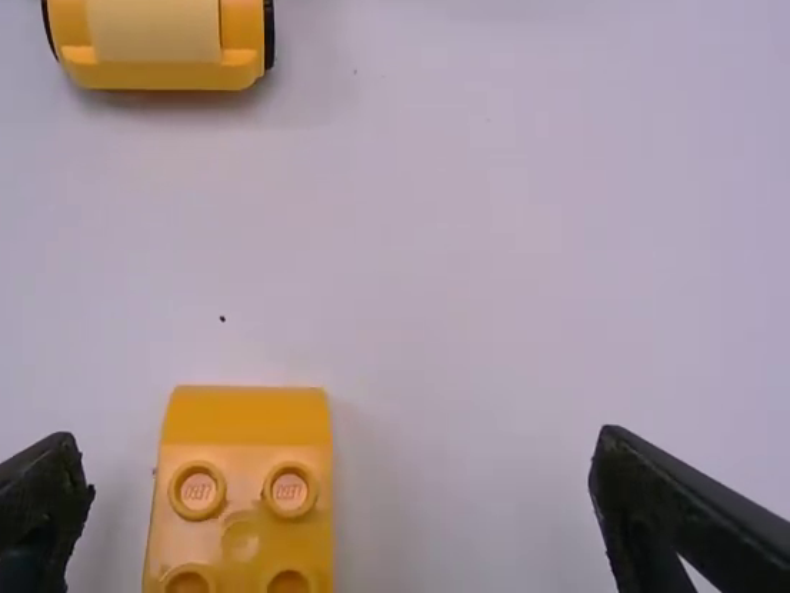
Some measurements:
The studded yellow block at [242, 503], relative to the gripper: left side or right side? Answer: Left!
